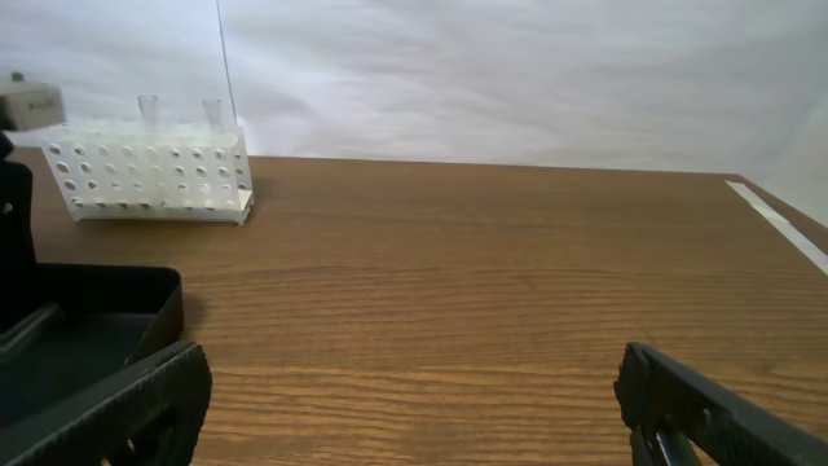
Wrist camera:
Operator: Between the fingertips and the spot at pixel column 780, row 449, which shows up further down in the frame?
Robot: the spot at pixel column 780, row 449
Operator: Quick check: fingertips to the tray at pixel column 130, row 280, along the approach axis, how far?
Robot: about 190 millimeters
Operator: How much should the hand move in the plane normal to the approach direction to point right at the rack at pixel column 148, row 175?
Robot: left 274 millimeters, down 74 millimeters
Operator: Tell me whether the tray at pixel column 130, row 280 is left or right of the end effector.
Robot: left
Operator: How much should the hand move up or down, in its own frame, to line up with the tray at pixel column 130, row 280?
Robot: down 107 millimeters
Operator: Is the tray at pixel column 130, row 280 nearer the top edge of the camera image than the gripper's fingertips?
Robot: yes
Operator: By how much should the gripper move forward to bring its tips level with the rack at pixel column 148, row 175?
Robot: about 328 millimeters
